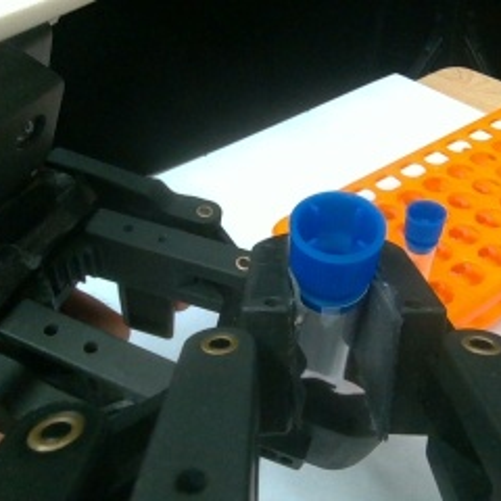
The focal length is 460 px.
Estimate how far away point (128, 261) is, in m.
0.13
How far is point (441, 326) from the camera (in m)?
0.07
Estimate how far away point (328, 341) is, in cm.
9.3
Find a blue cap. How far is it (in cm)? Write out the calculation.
Location: (424, 213)
Edge pixels: (425, 201), (425, 251)
Apparent size = 251 - 201 = 50 px
Real size ~ 2.0 cm
Depth = focal length * real size / apparent size = 460 * 2.0 / 50 = 18.4 cm
